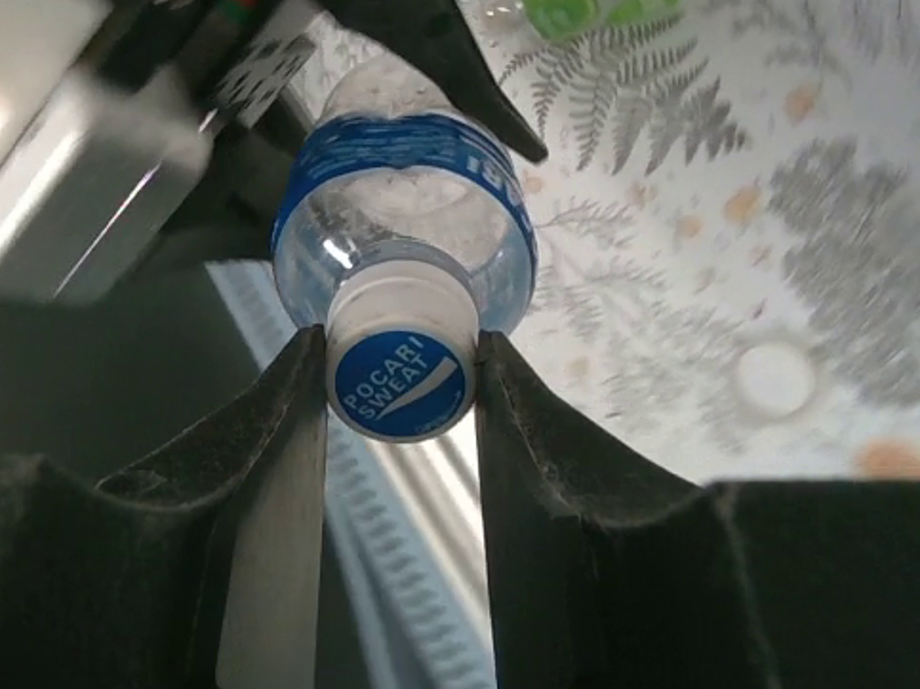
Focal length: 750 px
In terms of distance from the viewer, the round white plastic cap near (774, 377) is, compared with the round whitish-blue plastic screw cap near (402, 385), farther.
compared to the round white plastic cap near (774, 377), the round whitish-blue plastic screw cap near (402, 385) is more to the left in this shot.
